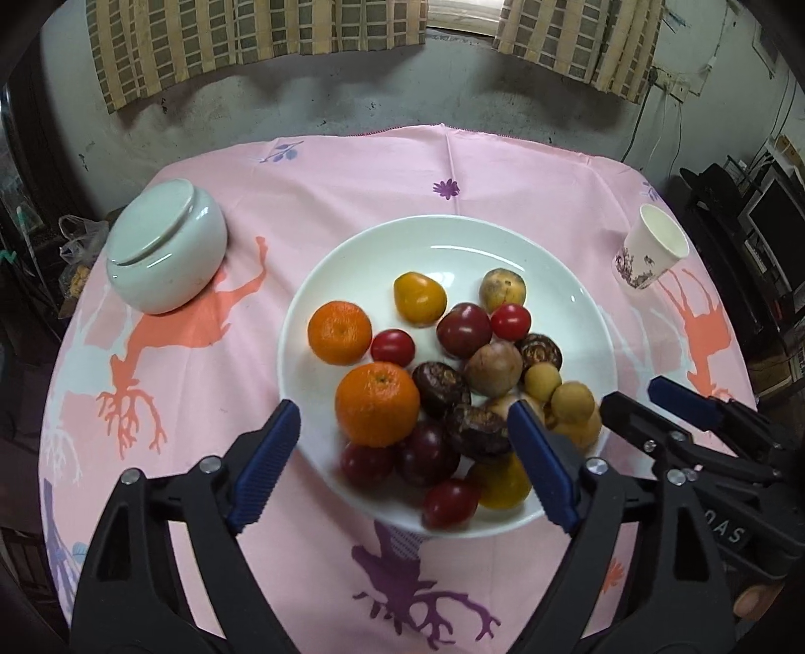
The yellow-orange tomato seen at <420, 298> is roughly 4.1 cm across.
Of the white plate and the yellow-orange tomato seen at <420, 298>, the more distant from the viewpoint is the white plate.
